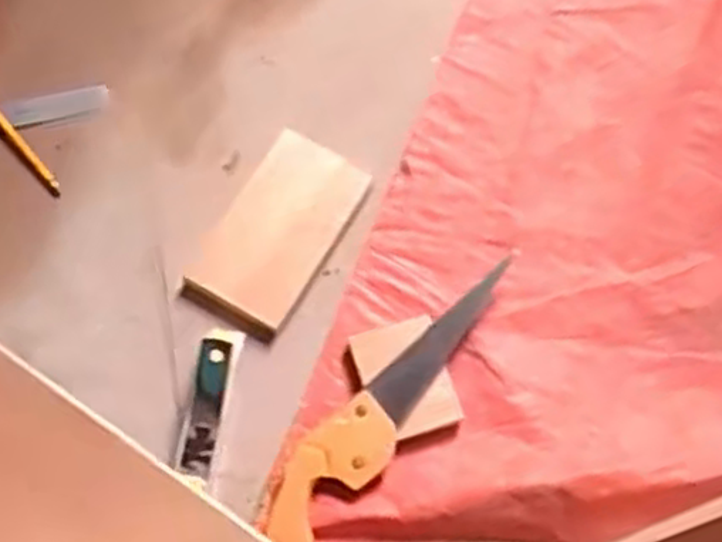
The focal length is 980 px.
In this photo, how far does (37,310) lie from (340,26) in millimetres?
425

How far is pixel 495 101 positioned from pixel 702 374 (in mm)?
332

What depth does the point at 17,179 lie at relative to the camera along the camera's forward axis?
0.922m

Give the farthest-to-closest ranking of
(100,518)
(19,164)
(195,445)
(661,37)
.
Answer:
(661,37) > (19,164) > (195,445) > (100,518)

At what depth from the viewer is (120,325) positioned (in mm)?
883

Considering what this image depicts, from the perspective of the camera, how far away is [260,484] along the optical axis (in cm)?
84.2

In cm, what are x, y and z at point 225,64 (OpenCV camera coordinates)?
(-13.8, -21.0, 98.1)

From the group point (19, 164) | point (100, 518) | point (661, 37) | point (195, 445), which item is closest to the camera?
point (100, 518)

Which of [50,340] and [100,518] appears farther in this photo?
[50,340]

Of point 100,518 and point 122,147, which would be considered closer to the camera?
point 100,518

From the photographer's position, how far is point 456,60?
3.376 feet

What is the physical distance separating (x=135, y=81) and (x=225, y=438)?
0.379m

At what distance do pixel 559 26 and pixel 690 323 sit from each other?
356 mm

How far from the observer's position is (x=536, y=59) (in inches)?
41.51

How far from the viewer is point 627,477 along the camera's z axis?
2.733 feet

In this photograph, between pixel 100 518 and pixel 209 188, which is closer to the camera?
pixel 100 518

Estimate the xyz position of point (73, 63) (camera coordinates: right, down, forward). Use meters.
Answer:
(-0.290, -0.210, 0.962)

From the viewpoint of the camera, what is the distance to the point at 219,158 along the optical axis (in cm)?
95.9

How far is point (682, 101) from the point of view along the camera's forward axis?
3.353 ft

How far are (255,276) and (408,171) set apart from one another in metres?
0.193

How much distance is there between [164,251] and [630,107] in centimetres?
49.9

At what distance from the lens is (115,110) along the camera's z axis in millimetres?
965

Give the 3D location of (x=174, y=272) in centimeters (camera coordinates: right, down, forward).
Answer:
(-17.6, 0.1, 90.8)
